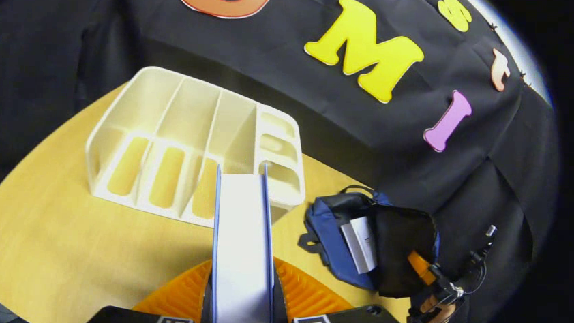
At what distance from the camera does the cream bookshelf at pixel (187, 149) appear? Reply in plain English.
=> The depth is 447 mm.
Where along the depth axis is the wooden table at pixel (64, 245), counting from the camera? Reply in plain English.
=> Approximately 156 mm.
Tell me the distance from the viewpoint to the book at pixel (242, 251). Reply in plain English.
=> It's 108 mm away.
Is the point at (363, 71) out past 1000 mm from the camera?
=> no
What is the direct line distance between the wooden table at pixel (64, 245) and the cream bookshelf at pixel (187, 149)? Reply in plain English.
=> Close to 347 mm.
